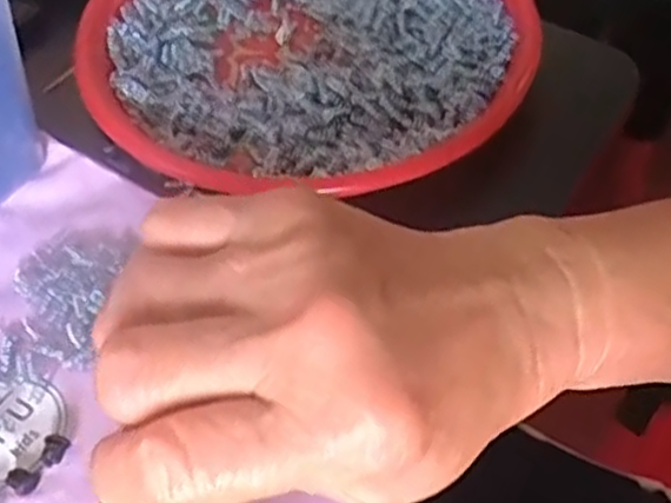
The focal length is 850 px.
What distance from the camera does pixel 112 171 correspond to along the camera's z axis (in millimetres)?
423

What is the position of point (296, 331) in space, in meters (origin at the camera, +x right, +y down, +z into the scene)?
(-0.009, 0.018, 0.192)

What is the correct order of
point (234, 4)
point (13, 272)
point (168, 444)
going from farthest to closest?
point (234, 4) > point (13, 272) > point (168, 444)

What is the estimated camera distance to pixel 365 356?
0.619 ft

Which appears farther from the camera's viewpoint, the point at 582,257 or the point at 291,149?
the point at 291,149

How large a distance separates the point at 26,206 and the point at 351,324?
0.273 metres

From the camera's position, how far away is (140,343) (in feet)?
0.666

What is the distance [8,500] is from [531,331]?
214 mm

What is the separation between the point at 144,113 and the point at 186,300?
0.804 ft

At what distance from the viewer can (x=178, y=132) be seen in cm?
43.2

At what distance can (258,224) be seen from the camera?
219 millimetres

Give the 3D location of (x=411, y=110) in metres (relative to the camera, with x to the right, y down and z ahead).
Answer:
(0.039, -0.072, 0.432)

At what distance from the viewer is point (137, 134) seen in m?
0.418

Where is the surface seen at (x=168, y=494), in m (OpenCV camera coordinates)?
(-0.036, 0.053, 0.190)

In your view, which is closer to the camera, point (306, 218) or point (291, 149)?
point (306, 218)

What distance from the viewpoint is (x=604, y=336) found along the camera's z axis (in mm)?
248

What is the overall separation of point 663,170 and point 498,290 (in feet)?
3.712

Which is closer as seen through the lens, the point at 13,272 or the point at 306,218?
the point at 306,218

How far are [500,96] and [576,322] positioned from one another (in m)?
0.198

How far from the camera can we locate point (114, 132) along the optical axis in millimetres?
414

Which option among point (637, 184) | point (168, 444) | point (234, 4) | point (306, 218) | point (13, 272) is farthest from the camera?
point (637, 184)

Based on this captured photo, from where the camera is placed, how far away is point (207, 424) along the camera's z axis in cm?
19.1

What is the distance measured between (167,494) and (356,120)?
274 mm
